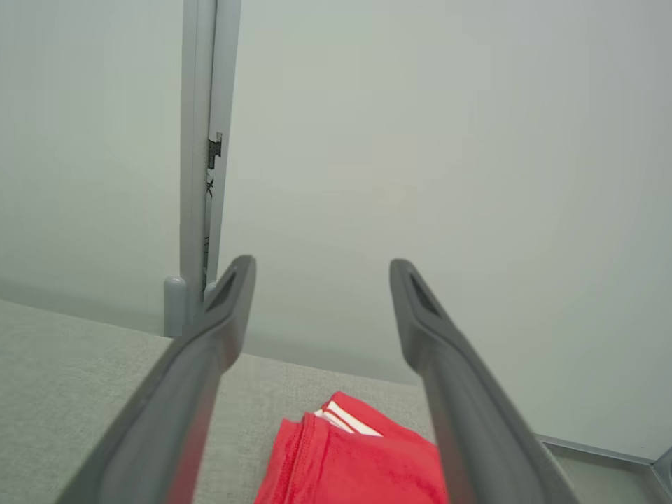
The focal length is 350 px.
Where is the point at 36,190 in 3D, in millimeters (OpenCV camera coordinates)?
(-468, -97, 505)

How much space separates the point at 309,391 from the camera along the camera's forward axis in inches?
12.46

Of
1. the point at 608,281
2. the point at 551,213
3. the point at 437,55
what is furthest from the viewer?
the point at 608,281

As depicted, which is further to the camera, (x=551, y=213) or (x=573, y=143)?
(x=551, y=213)

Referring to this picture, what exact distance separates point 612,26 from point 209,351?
53.8 centimetres

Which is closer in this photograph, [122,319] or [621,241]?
[621,241]

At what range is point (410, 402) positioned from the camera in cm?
33.6

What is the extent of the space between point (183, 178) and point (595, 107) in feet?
1.831

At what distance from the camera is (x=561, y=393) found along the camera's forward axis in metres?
0.661

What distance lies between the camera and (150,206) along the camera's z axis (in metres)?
0.514

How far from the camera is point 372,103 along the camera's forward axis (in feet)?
1.426

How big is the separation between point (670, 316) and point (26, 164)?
1053mm

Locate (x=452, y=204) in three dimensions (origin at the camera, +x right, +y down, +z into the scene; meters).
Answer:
(0.167, -0.069, 0.494)

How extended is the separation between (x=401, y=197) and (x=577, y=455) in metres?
0.676

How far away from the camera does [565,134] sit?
0.441 metres

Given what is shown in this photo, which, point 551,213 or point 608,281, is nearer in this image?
point 551,213

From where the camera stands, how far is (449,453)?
0.065 meters

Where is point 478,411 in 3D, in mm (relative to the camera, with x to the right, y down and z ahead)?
(26, 29, 63)

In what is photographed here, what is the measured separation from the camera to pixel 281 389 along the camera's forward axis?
0.308 metres

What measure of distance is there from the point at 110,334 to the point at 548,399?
753 millimetres

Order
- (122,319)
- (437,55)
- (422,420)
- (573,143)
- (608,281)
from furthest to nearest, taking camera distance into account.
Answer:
(122,319)
(608,281)
(573,143)
(437,55)
(422,420)

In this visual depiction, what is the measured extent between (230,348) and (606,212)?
1.904ft

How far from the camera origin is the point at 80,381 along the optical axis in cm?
25.7
